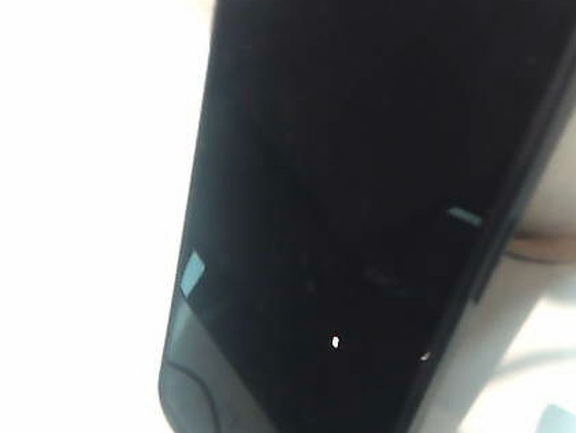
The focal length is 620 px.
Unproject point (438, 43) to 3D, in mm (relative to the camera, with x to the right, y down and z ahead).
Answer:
(25, -29, 103)

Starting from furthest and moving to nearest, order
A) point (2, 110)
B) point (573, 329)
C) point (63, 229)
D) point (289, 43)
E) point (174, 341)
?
point (2, 110)
point (63, 229)
point (174, 341)
point (573, 329)
point (289, 43)

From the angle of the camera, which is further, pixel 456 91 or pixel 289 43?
pixel 289 43

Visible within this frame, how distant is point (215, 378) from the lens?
0.17 m

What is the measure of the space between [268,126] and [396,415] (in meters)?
0.07

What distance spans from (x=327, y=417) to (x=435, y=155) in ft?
0.22

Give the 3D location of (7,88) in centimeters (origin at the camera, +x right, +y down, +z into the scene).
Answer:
(-14.6, -6.6, 33.9)

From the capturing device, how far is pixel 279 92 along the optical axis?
130 mm

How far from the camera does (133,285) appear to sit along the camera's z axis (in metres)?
0.25

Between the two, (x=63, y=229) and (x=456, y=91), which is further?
(x=63, y=229)

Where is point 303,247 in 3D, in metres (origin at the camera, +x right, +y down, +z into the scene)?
(0.003, 0.007, 0.135)

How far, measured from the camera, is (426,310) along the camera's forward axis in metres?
0.12

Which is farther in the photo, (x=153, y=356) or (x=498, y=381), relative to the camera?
(x=153, y=356)

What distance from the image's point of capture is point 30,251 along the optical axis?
11.90 inches

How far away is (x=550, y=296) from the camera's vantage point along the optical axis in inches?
5.92

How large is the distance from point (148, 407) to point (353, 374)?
129 millimetres

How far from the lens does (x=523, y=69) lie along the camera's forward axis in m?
0.10

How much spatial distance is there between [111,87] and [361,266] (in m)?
0.19

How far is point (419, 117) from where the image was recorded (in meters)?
0.11

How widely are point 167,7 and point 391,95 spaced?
0.18m

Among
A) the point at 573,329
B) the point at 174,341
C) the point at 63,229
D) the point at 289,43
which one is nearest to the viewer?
the point at 289,43

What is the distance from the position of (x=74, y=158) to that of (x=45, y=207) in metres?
0.03

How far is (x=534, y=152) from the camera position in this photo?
9.8cm
